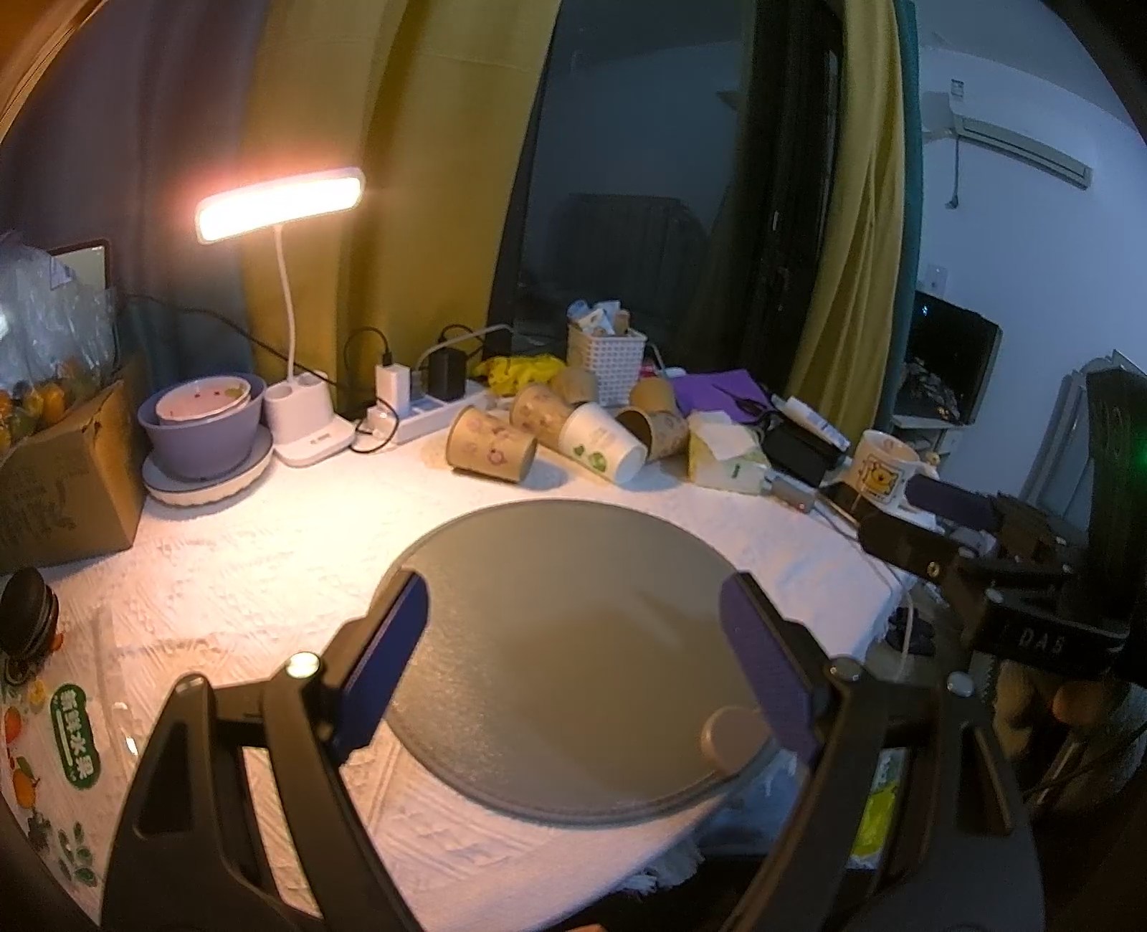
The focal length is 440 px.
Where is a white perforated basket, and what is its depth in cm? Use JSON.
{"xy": [611, 357], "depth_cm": 65.0}
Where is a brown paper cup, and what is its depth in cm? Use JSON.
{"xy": [484, 444], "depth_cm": 44.5}
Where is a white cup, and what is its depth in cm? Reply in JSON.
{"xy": [591, 438], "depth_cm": 48.2}
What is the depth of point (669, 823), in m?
0.18
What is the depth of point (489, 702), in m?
0.24
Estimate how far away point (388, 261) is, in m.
0.47
